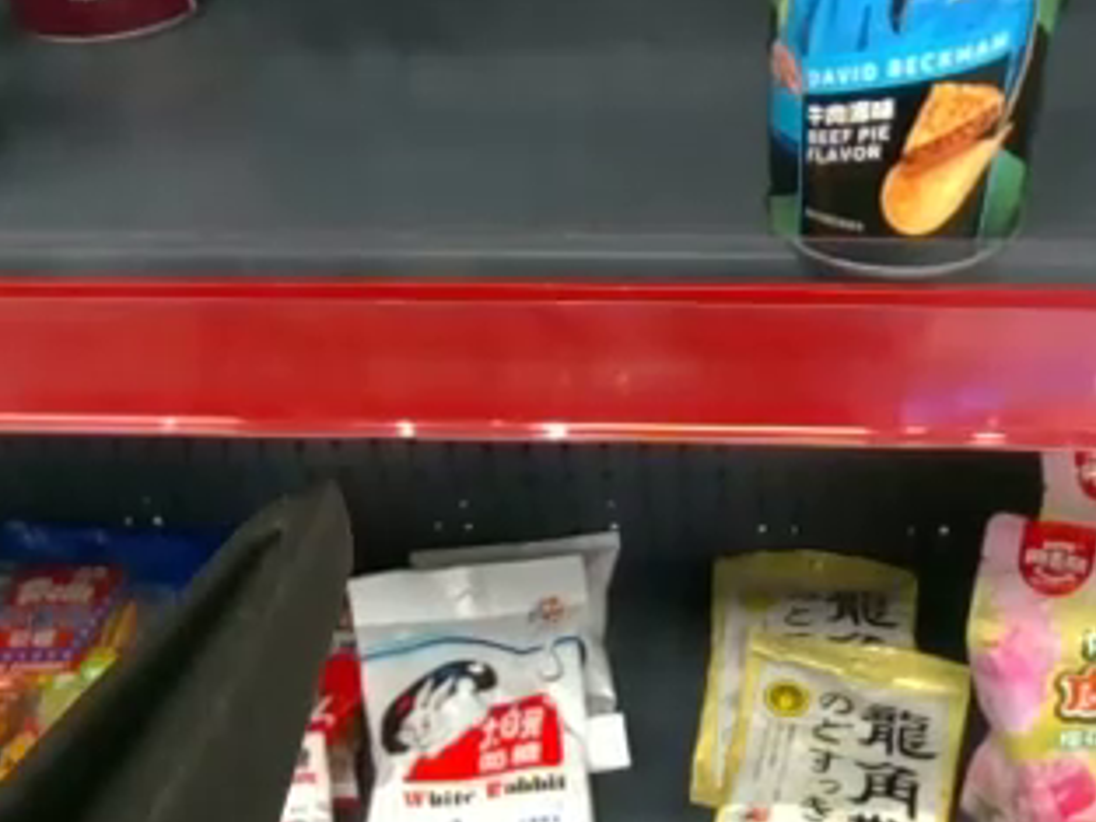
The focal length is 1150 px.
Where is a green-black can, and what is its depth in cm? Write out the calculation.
Position in the image: (905, 92)
Endpoints: (768, 101), (1027, 107)
Size in pixels = √((1027 - 768)² + (107 - 101)²) = 259 px
Real size ≈ 6.0 cm
Depth = focal length · real size / size in pixels = 1150 · 6.0 / 259 = 26.6 cm
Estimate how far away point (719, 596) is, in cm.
74.5
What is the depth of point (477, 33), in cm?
41.4
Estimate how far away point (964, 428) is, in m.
0.30
